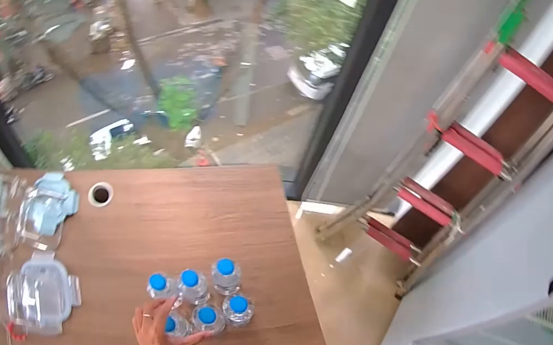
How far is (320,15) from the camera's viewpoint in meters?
6.226

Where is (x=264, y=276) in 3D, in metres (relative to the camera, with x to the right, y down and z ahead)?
(-0.034, 0.236, 0.736)

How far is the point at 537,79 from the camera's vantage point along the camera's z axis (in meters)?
0.640

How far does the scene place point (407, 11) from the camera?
71.9cm

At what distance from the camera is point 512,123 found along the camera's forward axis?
91.7 centimetres

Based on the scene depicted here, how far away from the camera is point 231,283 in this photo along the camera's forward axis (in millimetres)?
633

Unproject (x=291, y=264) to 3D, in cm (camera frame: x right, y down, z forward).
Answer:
(3.0, 21.7, 77.4)

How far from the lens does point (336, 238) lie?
5.159 ft

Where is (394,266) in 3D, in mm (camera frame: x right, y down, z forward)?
(547, 473, 1517)

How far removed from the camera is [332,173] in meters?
1.322

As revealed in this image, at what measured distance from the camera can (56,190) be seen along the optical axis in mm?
731

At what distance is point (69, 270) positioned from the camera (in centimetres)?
65.4

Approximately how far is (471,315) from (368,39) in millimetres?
962
